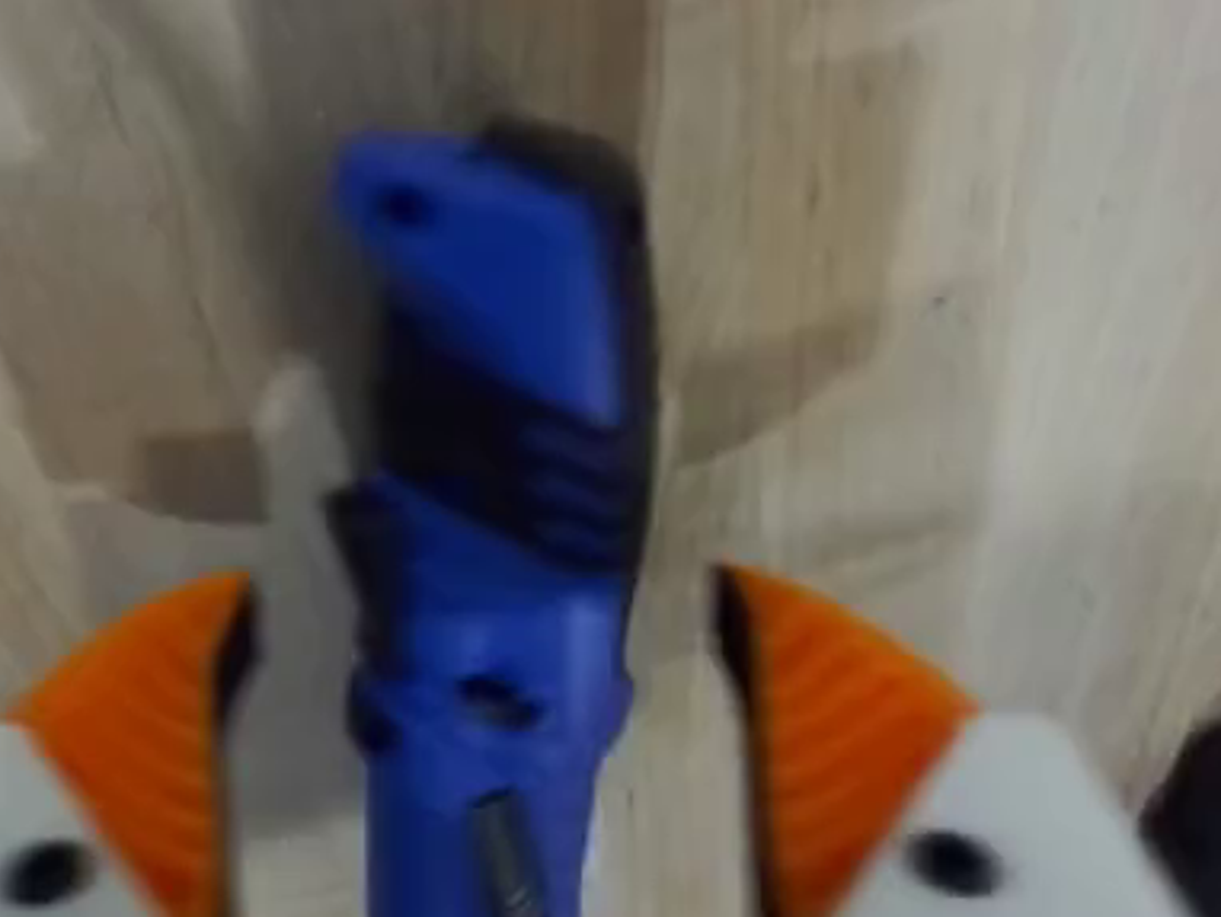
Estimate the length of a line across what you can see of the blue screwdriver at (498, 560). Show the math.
True span ~ 4.9 cm
Endpoints: (344, 554), (638, 566)
Apparent span = sqrt((638 - 344)**2 + (566 - 554)**2) = 294 px
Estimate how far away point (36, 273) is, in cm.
18.6
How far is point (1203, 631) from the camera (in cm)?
29.4
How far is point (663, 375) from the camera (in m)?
0.218
